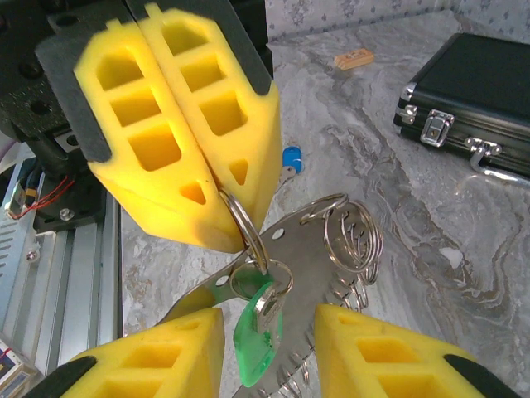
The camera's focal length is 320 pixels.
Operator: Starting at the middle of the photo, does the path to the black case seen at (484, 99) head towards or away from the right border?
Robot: towards
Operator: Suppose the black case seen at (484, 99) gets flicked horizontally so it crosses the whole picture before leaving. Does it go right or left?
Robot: left
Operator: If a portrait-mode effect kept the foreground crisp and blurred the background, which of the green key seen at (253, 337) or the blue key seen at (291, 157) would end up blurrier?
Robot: the blue key
